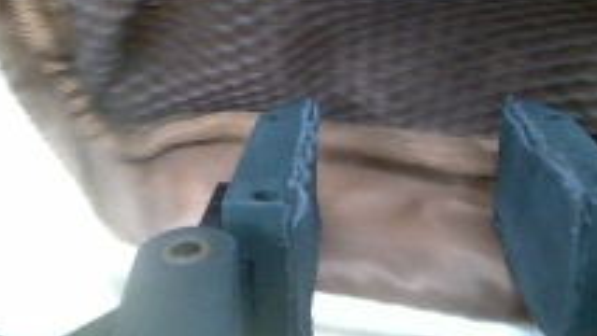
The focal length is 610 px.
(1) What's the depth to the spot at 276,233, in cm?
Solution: 7.3 cm.
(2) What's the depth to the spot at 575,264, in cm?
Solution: 7.1 cm.
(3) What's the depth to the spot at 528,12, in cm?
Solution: 8.0 cm.
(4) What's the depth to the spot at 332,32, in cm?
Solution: 8.9 cm.
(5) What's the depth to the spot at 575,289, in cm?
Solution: 7.2 cm.
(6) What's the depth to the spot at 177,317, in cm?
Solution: 5.9 cm.
